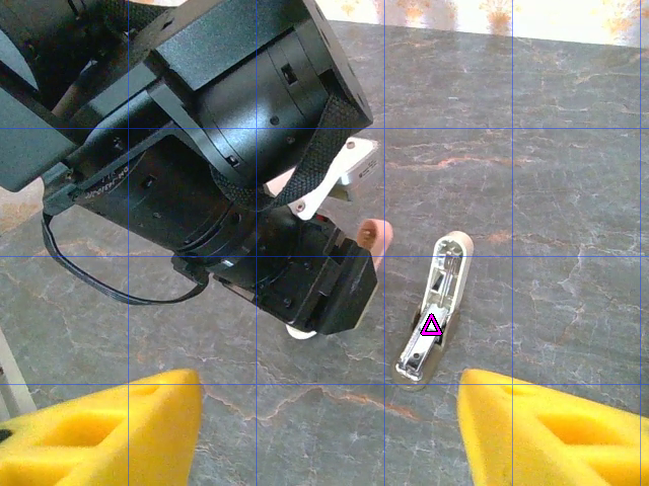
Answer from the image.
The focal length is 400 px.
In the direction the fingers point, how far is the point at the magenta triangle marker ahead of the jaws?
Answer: The point at the magenta triangle marker is 15 cm ahead.
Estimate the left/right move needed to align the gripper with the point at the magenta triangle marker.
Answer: I'd say 7 cm right.
